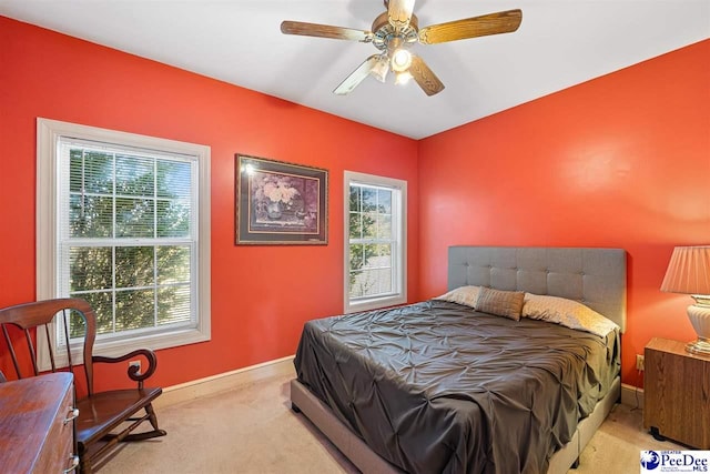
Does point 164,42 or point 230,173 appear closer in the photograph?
point 164,42

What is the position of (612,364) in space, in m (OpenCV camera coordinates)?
(1.98, 0.98, 2.35)

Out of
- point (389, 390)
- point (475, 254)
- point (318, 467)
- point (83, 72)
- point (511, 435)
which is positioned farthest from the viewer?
point (475, 254)

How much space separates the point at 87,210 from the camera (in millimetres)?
2246

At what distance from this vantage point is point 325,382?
6.77 feet

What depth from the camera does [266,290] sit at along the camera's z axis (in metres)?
3.00

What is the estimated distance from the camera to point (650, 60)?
7.82 feet

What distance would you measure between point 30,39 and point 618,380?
492cm

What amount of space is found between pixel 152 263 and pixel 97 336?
63 cm

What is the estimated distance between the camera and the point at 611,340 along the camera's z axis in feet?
7.65

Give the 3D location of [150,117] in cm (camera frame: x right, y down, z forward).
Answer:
(-161, -94, 241)

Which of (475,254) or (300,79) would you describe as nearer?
(300,79)

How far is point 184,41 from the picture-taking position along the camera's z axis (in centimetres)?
220

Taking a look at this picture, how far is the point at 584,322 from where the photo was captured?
7.59ft

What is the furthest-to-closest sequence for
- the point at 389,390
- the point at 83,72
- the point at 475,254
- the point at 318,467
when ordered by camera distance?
the point at 475,254 > the point at 83,72 > the point at 318,467 > the point at 389,390

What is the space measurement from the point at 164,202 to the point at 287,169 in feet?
3.71

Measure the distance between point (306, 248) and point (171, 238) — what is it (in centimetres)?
125

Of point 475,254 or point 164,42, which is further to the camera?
point 475,254

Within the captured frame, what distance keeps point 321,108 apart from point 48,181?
7.64 ft

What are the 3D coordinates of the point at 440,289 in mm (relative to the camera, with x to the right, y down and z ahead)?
(1124, 682, 4004)

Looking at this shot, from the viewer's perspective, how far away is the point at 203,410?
241 centimetres

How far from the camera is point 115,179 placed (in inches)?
92.4

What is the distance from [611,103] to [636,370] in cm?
220
